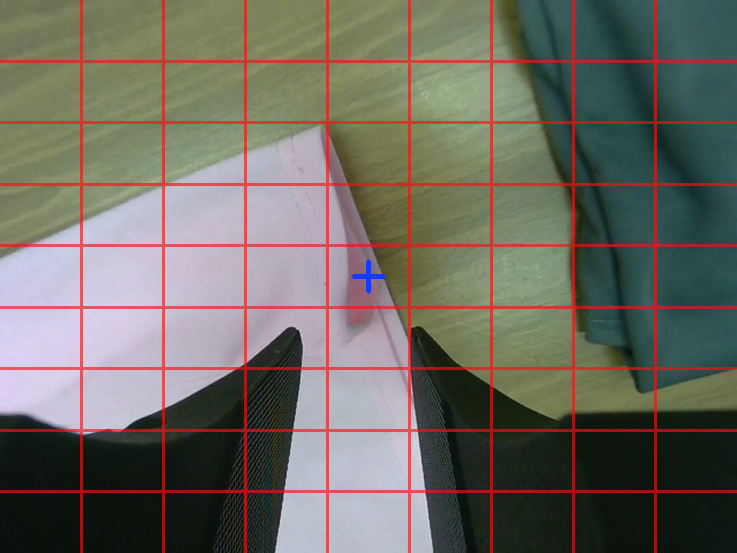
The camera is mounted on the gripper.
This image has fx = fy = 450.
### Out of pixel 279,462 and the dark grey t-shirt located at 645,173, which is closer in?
pixel 279,462

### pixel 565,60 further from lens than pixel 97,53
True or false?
false

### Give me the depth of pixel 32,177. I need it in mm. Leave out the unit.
198

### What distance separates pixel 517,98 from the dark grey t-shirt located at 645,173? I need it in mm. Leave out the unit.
55

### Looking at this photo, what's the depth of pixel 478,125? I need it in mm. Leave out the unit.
179

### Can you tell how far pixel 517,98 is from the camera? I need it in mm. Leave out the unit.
176

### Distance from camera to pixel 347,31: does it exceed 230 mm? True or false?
false

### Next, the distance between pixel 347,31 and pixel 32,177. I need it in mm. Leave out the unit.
151

